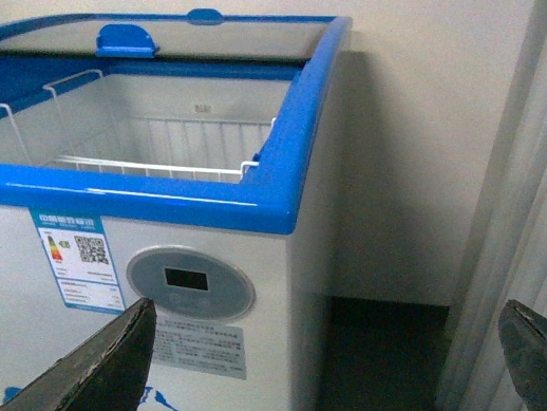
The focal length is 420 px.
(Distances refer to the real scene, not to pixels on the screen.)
How far is the spot at column 275, row 307 away from the spot at column 219, row 355?
~8.9 cm

At what distance from the camera does the spot at column 270, row 371 appear?
~39.4 cm

Which of these is closer to the viewer: the spot at column 279, row 406 or the round grey display located at column 189, row 282?
the round grey display located at column 189, row 282

What depth does the camera see the spot at column 176, row 283 at?
~36.2 cm

How far into the scene is the spot at column 272, row 143, counting from the camera?
~37.5 cm

Looking at this photo, what's the depth of the spot at column 278, row 152?
~36.1 cm

Estimate the distance from the camera to the spot at column 219, row 355.
~39.6 cm

Report the depth value at the spot at column 275, row 307.
~35.2 cm

